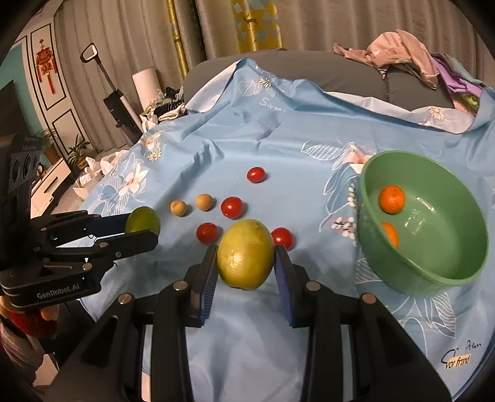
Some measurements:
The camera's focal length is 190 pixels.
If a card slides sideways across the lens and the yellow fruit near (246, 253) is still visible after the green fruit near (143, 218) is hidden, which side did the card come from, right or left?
Left.
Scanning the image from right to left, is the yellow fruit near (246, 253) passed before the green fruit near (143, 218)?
Yes.
